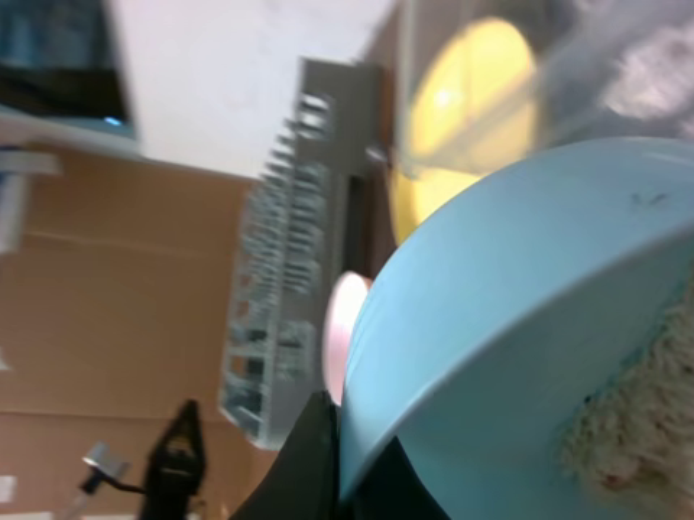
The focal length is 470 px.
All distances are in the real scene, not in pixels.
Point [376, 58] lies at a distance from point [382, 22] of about 46 millimetres.
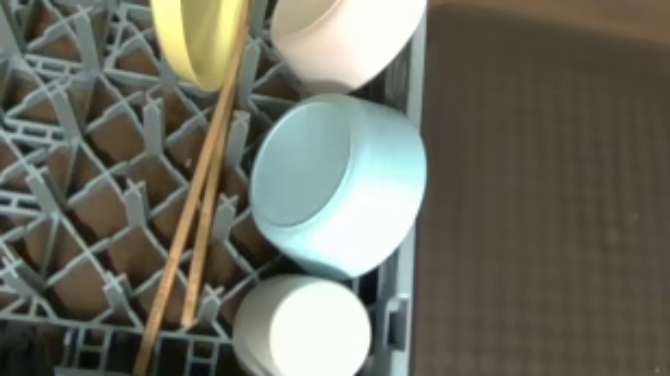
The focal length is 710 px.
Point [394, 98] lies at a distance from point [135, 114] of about 181 millimetres.
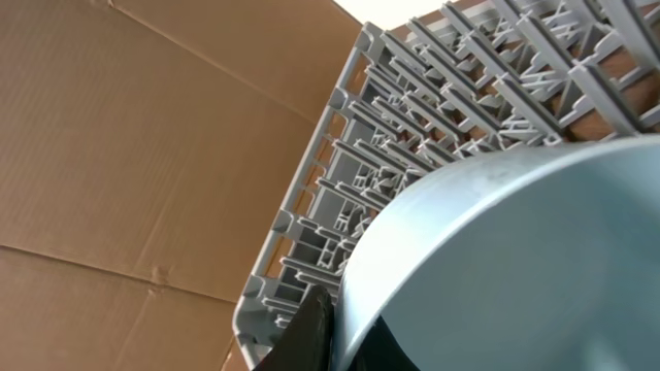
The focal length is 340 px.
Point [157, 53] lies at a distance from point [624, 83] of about 586 millimetres.
